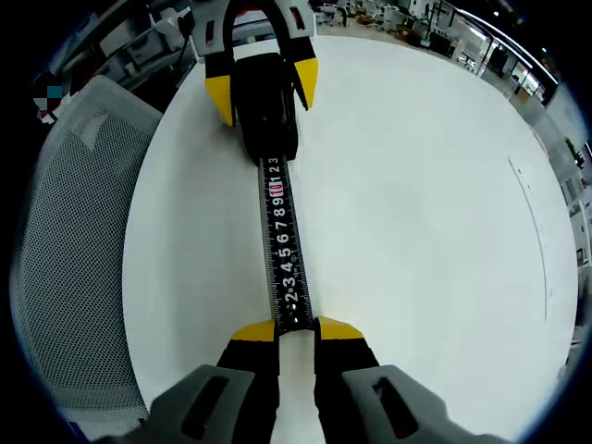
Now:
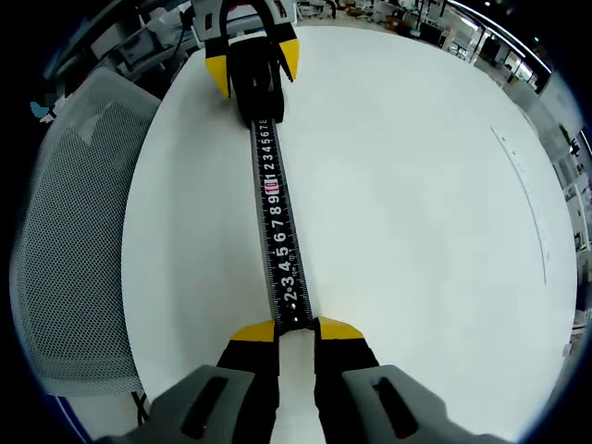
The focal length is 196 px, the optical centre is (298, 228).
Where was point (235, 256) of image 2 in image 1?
[242, 317]
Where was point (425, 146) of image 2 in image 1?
[447, 191]
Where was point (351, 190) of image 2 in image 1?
[368, 249]
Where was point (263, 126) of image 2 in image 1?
[272, 166]
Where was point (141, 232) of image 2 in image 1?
[141, 273]
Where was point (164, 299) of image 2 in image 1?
[169, 345]
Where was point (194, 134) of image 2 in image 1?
[195, 164]
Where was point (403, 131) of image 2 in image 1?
[426, 173]
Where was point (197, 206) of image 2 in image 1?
[200, 256]
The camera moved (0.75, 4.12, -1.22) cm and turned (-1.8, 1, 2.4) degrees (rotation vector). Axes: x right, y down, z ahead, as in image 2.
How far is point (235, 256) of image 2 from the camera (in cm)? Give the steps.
In image 1: (242, 317)
Lens distortion: too large to triangulate
Estimated depth ≈ 14.3 cm
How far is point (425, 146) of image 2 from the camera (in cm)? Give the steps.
In image 1: (447, 191)
Lens distortion: too large to triangulate
Estimated depth ≈ 16.9 cm
